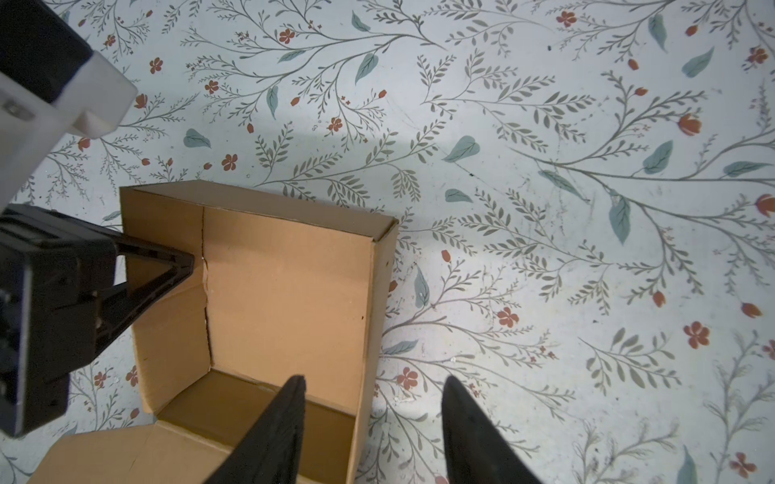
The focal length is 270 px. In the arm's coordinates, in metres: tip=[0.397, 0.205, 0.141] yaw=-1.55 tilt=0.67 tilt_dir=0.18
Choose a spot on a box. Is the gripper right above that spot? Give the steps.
Box: at (275, 311)
Going straight down, the gripper lands at: (396, 338)
Error right in the image ≈ -0.095 m
Error up in the image ≈ 0.020 m
Image right, in the arm's axes = (cos(yaw), sin(yaw)) = (cos(-1.55), sin(-1.55)) = (0.021, -1.000)
Image up, in the arm's axes = (-sin(yaw), cos(yaw)) = (1.000, 0.021)
Move = error right × image right + error up × image up = -0.095 × (0.021, -1.000) + 0.020 × (1.000, 0.021) = (0.018, 0.095) m
New position = tip + move = (0.397, 0.205) + (0.018, 0.095) = (0.415, 0.300) m
Length of the move = √(0.018² + 0.095²) = 0.097 m
Lined up (within 0.02 m)? 0.097 ≥ 0.02, so no
